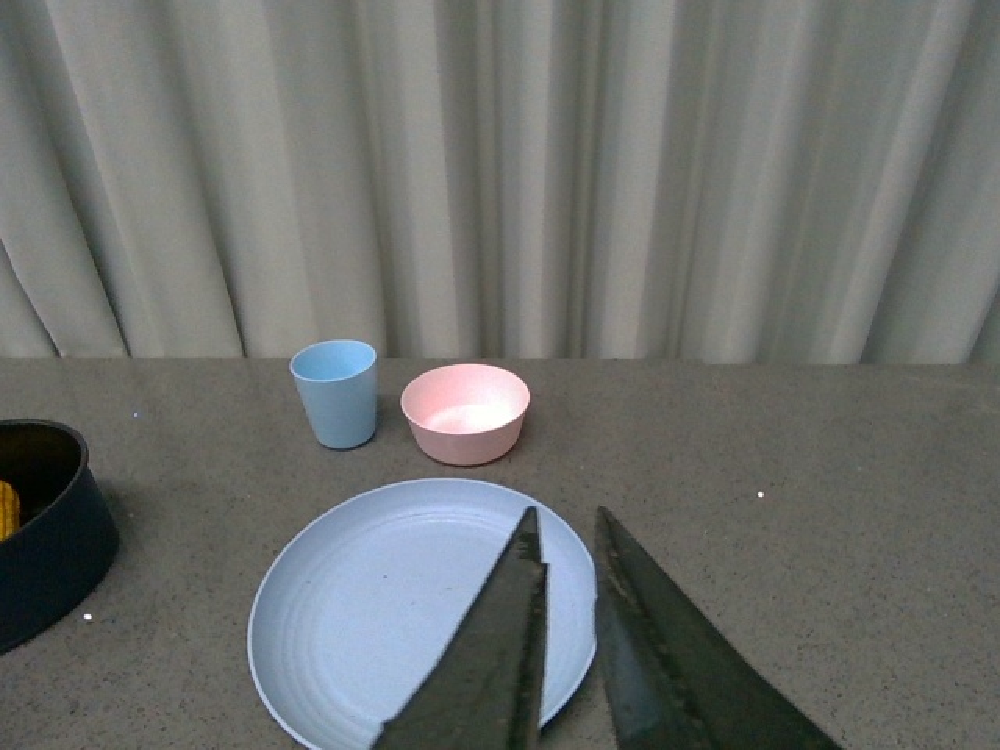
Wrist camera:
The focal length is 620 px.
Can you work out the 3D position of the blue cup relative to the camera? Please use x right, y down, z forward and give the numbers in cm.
(-13.3, 1.0, 54.5)
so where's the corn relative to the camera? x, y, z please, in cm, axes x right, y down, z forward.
(-38.4, 8.9, 48.1)
